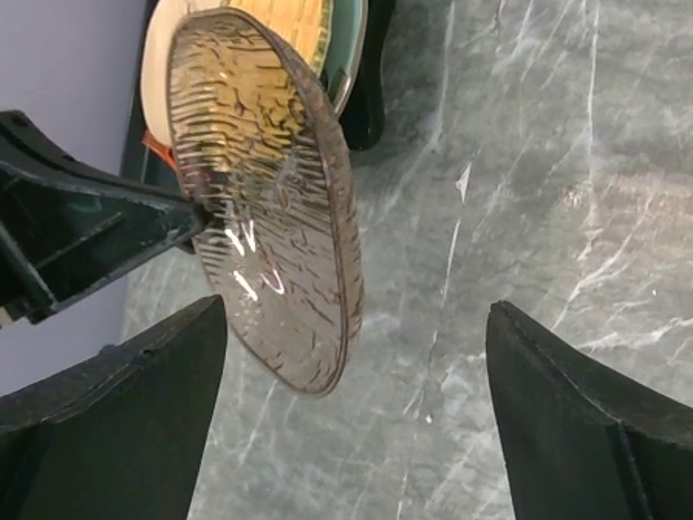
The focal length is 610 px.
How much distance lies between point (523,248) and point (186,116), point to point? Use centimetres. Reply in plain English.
Point (186,116) lies at a distance from point (523,248) of about 20.8 centimeters.
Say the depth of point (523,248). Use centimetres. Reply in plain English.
By my estimate, point (523,248) is 36.3 centimeters from the camera.
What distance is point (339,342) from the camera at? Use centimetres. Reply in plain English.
From the viewpoint of this photo, point (339,342) is 20.2 centimeters away.
